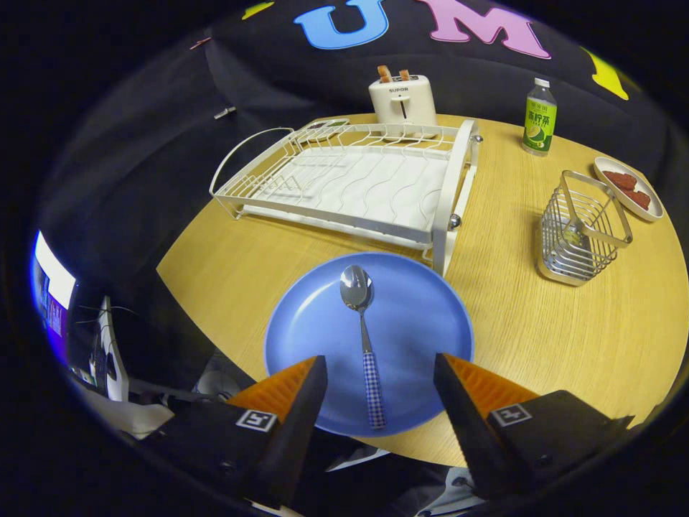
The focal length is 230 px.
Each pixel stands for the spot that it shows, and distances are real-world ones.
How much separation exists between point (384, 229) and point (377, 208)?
107 mm

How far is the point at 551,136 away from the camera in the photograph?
0.811ft

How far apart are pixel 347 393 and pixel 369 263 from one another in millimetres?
140

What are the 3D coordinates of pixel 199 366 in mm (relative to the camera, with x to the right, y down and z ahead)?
(-879, 688, 1037)

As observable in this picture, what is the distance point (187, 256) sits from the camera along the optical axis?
42.5 centimetres

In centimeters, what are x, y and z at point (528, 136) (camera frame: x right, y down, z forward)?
(33.7, -28.3, 28.6)

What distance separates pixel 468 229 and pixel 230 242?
0.38m

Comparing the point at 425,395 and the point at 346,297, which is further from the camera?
the point at 346,297

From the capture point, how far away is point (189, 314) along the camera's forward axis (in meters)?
0.32

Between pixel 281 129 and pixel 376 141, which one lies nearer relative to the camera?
pixel 376 141

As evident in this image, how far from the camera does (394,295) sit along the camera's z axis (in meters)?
0.21

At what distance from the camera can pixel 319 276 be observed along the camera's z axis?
0.769 feet

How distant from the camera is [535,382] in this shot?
0.395 ft

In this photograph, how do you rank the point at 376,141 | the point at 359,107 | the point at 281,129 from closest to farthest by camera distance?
1. the point at 376,141
2. the point at 359,107
3. the point at 281,129

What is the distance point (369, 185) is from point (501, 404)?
1.125 ft

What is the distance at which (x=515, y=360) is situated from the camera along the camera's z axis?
0.14 metres

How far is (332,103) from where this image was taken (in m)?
0.69

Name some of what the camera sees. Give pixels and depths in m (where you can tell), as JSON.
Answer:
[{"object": "white wire dish rack", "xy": [353, 183]}, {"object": "blue plate", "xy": [310, 324], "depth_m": 0.220}, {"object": "spoon", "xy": [364, 337], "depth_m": 0.199}, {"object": "pale wood-grain table", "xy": [561, 324], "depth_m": 0.140}, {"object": "wire basket", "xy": [583, 230]}]
